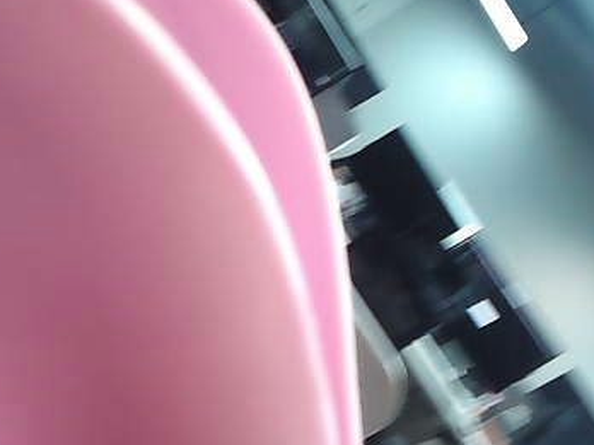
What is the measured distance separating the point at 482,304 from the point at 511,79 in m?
2.132

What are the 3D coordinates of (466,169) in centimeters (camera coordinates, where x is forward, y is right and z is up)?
(531.0, 116.9, 36.5)

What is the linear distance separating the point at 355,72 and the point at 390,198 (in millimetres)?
972

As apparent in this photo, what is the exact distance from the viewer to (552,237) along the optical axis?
16.236ft

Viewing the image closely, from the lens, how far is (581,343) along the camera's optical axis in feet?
15.447

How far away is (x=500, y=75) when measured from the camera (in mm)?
5413

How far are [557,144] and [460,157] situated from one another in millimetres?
645

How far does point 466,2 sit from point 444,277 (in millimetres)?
3486

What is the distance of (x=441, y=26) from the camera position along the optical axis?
18.512 ft

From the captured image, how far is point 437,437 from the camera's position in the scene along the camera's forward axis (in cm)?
382.2

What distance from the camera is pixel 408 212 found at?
3676mm

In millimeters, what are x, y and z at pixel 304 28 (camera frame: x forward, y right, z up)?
(3958, 40, 1001)

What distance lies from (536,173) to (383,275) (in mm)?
2785

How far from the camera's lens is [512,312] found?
12.580ft

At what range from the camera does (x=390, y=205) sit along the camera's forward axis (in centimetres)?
369.6

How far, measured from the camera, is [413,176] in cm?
365.3

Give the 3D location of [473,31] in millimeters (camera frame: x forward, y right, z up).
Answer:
(5557, 1278, 1384)
